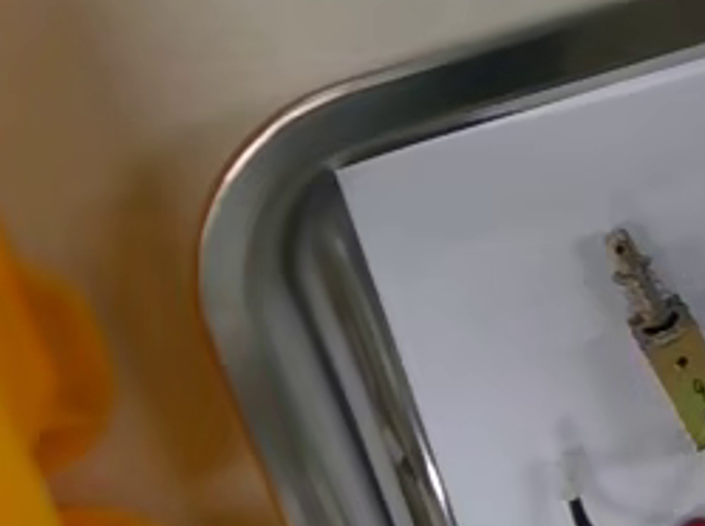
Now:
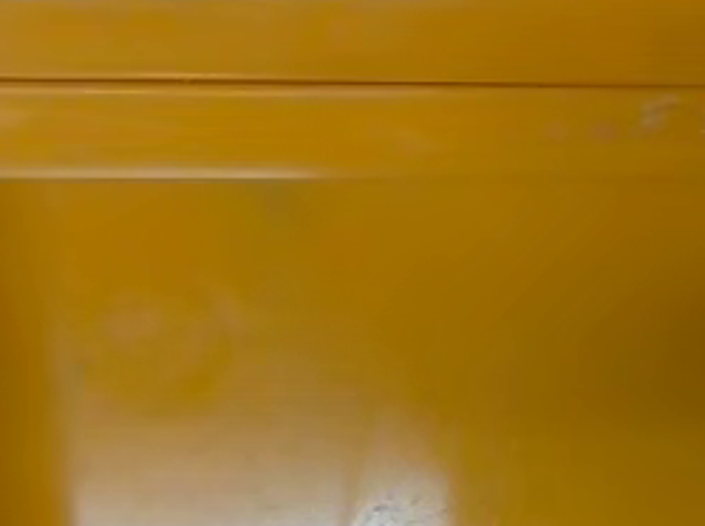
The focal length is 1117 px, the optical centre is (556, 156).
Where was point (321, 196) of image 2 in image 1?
out of view
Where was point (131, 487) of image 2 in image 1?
out of view
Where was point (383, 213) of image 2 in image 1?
out of view
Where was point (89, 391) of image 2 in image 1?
out of view
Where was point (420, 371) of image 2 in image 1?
out of view
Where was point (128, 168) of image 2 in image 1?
out of view
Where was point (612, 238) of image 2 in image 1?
out of view
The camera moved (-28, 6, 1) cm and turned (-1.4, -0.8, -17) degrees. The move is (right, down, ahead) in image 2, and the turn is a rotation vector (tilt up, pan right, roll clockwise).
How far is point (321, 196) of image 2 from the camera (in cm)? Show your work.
Same point in image 1: out of view, so can't triangulate
Estimated depth ≈ 23.5 cm
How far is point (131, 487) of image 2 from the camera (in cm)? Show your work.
Same point in image 1: out of view, so can't triangulate
Estimated depth ≈ 25.7 cm
